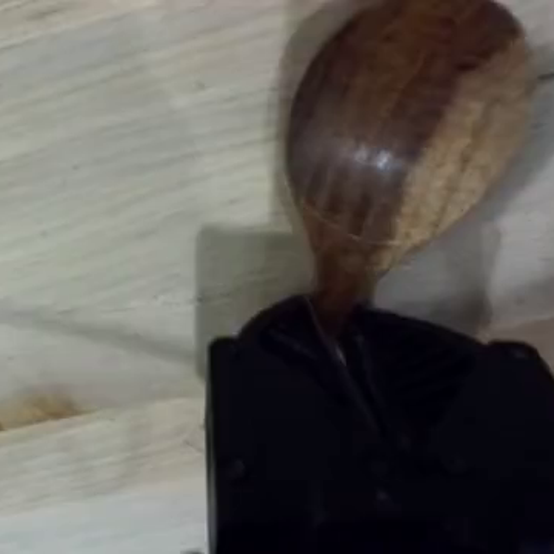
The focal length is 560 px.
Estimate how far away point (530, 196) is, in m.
0.191
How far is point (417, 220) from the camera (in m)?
0.178
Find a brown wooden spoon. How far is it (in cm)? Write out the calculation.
Location: (411, 110)
Endpoints: (314, 62), (459, 217)
Size in the image = √((459 − 314)² + (217 − 62)²) = 212 px
True size ≈ 6.7 cm
Depth = focal length × true size ÷ size in the image = 560 × 6.7 ÷ 212 = 17.7 cm
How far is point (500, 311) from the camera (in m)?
0.211
